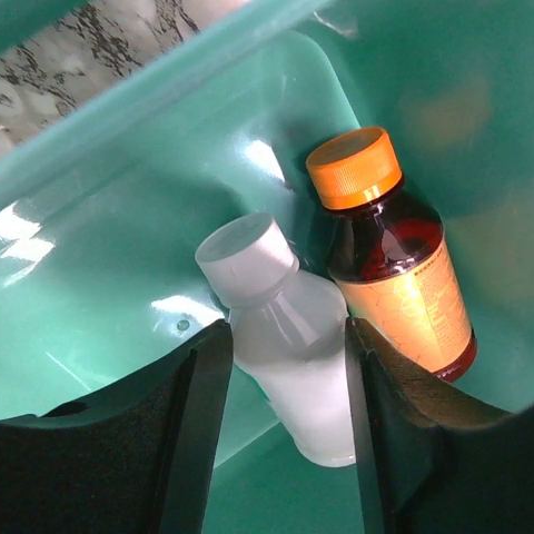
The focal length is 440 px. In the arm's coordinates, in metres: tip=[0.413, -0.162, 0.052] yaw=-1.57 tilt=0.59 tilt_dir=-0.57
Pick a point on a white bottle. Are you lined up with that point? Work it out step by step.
White bottle: at (288, 312)
Where the gripper would land: (287, 327)
Gap right in the picture ≈ -0.001 m
Gap up in the picture ≈ 0.009 m
Picture right, in the arm's axes = (cos(yaw), sin(yaw)) = (cos(-1.57), sin(-1.57)) = (0.001, -1.000)
Picture up, in the arm's axes = (-sin(yaw), cos(yaw)) = (1.000, 0.001)
Move = gap right * picture right + gap up * picture up = -0.001 * (0.001, -1.000) + 0.009 * (1.000, 0.001) = (0.009, 0.001) m
Target = tip + move = (0.413, -0.162) + (0.009, 0.001) = (0.422, -0.161) m
Length of the move = sqrt(0.009^2 + 0.001^2) = 0.009 m
Lined up (within 0.02 m)? 0.009 < 0.02, so yes
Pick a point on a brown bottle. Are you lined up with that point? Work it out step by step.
Brown bottle: at (389, 266)
Where the gripper would land: (287, 327)
Gap right in the picture ≈ 0.032 m
Gap up in the picture ≈ 0.022 m
Picture right, in the arm's axes = (cos(yaw), sin(yaw)) = (cos(-1.57), sin(-1.57)) = (0.001, -1.000)
Picture up, in the arm's axes = (-sin(yaw), cos(yaw)) = (1.000, 0.001)
Move = gap right * picture right + gap up * picture up = 0.032 * (0.001, -1.000) + 0.022 * (1.000, 0.001) = (0.022, -0.032) m
Target = tip + move = (0.413, -0.162) + (0.022, -0.032) = (0.435, -0.194) m
Length of the move = sqrt(0.022^2 + (-0.032)^2) = 0.039 m
Lined up (within 0.02 m)? 0.039 >= 0.02, so no
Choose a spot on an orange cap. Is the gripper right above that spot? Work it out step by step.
Orange cap: at (353, 169)
Where the gripper would land: (287, 327)
Gap right in the picture ≈ 0.021 m
Gap up in the picture ≈ 0.052 m
Picture right, in the arm's axes = (cos(yaw), sin(yaw)) = (cos(-1.57), sin(-1.57)) = (0.001, -1.000)
Picture up, in the arm's axes = (-sin(yaw), cos(yaw)) = (1.000, 0.001)
Move = gap right * picture right + gap up * picture up = 0.021 * (0.001, -1.000) + 0.052 * (1.000, 0.001) = (0.052, -0.021) m
Target = tip + move = (0.413, -0.162) + (0.052, -0.021) = (0.465, -0.183) m
Length of the move = sqrt(0.052^2 + (-0.021)^2) = 0.056 m
Lined up (within 0.02 m)? 0.056 >= 0.02, so no
